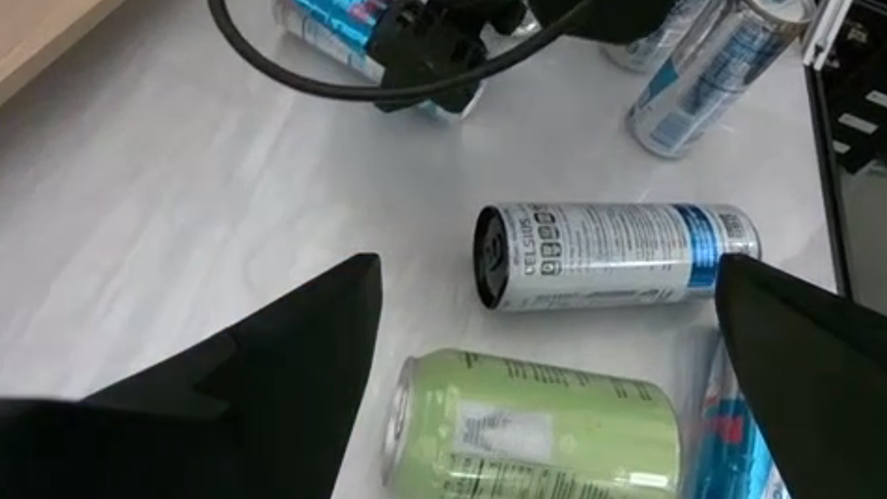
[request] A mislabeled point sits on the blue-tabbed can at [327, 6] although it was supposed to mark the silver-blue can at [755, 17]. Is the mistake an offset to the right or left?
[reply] Left.
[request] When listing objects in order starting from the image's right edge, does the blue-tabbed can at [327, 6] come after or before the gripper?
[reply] After.
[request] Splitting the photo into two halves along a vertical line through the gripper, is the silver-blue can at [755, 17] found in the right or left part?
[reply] Right.
